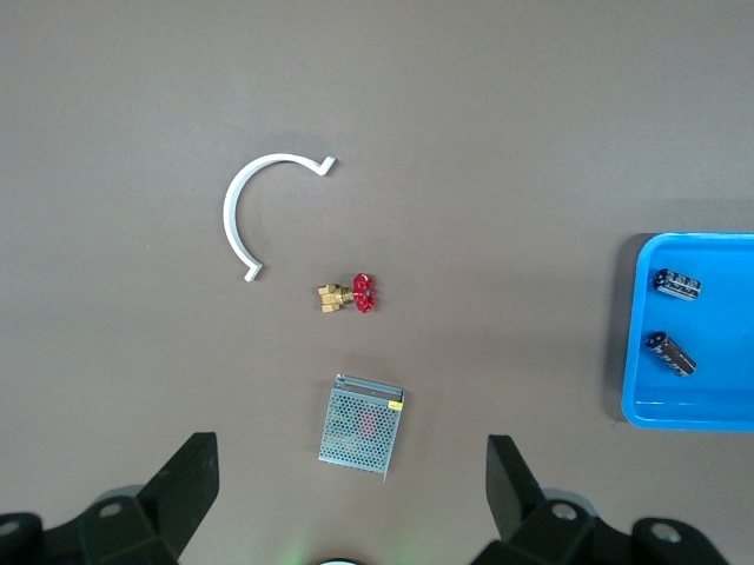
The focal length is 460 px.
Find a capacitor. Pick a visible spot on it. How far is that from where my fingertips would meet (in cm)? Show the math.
Where the fingertips would meet: at (352, 460), depth ≈ 16.4 cm
Capacitor: at (661, 344), depth ≈ 59.6 cm
Ahead = object depth - fingertip depth = 59.6 - 16.4 = 43.2 cm
Right of the fingertips ≈ 37.9 cm
Down from the fingertips ≈ 1.2 cm
Total distance = √(ahead² + right² + down²) = √(43.2² + 37.9² + 1.2²) = 57.5 cm
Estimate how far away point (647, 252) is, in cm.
56.6
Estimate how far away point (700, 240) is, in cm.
56.8
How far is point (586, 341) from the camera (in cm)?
62.9
